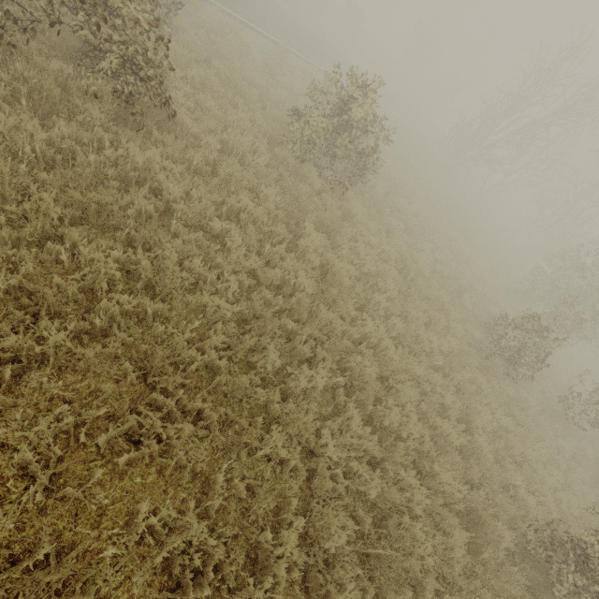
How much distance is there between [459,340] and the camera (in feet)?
28.7

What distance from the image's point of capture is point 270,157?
842 cm

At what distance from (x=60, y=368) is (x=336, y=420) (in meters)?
3.90

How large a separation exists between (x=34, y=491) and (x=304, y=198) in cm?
691

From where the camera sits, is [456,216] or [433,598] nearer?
[433,598]

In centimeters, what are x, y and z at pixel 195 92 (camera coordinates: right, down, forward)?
(-275, -546, 789)

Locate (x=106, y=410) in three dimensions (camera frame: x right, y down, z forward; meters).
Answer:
(-2.04, 1.17, 3.15)

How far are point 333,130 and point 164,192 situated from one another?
5.70 metres

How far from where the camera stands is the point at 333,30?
2766 cm

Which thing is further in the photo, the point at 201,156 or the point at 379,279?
the point at 379,279

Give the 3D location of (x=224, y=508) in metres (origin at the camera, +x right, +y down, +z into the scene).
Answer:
(-0.90, 2.49, 3.57)

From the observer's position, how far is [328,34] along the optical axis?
26.5 m

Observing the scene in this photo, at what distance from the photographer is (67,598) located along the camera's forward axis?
256 centimetres

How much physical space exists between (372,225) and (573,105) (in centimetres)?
2017

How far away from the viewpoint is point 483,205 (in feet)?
81.7

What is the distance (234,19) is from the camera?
1304 cm

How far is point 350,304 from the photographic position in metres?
6.89

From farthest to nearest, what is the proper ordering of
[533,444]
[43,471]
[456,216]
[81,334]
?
[456,216], [533,444], [81,334], [43,471]

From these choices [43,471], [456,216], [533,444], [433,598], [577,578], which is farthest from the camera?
[456,216]

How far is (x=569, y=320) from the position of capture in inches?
465

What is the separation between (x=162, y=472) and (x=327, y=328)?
3.51 metres
